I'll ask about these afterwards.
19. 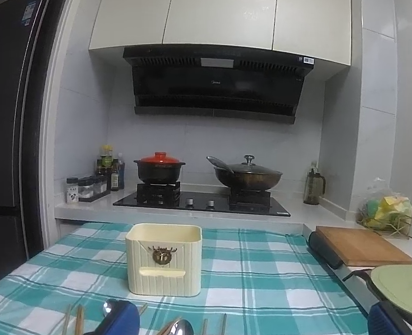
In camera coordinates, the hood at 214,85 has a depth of one thousand three hundred sixty-one millimetres.
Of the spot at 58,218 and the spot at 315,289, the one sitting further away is the spot at 58,218.
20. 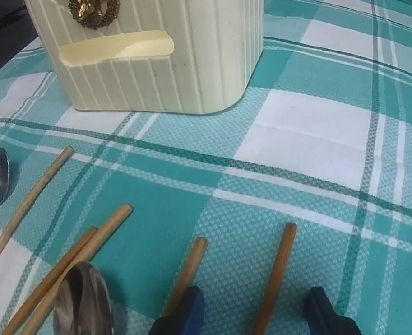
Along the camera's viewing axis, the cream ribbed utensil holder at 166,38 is one hundred forty-seven millimetres out.
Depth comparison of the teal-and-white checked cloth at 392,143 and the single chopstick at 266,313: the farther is the teal-and-white checked cloth.
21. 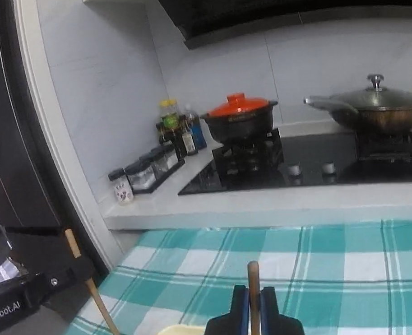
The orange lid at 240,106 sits seven hundred ninety-three millimetres from the camera.
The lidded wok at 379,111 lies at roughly five hundred forty-four millimetres from the camera.
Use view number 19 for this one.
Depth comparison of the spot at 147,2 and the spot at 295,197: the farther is the spot at 295,197.
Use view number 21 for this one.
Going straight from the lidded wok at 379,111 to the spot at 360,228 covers two hundred eighty-one millimetres.
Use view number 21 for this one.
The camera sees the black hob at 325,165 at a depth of six hundred twenty-six millimetres.
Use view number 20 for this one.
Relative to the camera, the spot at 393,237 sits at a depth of one hundred fifteen millimetres.
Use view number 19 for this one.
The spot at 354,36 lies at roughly one thousand seventy-five millimetres from the camera.
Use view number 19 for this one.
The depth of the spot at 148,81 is one thousand three hundred sixty-seven millimetres.
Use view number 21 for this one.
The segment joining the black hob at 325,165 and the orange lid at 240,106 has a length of three hundred four millimetres.
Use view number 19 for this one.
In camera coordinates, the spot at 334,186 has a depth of one thousand two hundred thirty millimetres.
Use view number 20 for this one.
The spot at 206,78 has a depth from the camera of one hundred sixty-five millimetres.
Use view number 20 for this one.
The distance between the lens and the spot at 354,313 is ninety-six millimetres.
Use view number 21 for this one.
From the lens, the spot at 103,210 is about eight hundred twenty-six millimetres away.
